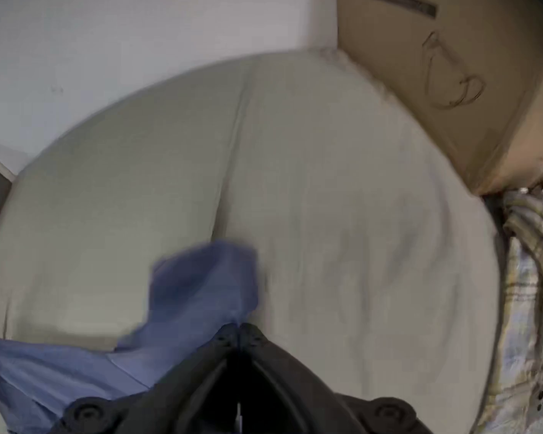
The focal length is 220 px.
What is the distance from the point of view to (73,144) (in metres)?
0.446

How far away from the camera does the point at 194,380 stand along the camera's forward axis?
0.056 meters

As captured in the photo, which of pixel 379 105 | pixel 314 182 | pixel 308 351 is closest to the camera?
pixel 308 351

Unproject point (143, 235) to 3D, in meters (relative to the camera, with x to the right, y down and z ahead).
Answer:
(-0.165, 0.022, 0.246)

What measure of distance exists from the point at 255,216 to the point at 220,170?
0.301ft

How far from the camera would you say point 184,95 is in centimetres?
43.1

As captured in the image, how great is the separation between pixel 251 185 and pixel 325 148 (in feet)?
0.381

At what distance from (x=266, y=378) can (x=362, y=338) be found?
149 mm

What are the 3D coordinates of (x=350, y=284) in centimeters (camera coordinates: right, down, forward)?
(7.9, 6.3, 19.7)

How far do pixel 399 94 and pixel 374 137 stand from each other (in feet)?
0.623

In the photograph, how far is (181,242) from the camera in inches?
9.27

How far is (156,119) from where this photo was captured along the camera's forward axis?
0.394 m

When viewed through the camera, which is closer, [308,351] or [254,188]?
[308,351]

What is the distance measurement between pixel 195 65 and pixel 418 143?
0.619 meters

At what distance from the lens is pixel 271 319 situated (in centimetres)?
18.7

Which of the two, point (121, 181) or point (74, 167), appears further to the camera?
point (74, 167)

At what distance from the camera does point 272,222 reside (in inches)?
9.38

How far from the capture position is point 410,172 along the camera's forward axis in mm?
259

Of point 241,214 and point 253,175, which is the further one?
point 253,175

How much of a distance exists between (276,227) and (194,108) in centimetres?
32.1

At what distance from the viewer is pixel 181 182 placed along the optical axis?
0.927 feet

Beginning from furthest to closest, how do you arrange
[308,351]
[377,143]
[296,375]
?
[377,143]
[308,351]
[296,375]

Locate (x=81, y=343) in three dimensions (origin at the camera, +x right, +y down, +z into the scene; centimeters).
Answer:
(-24.3, 16.3, 17.1)
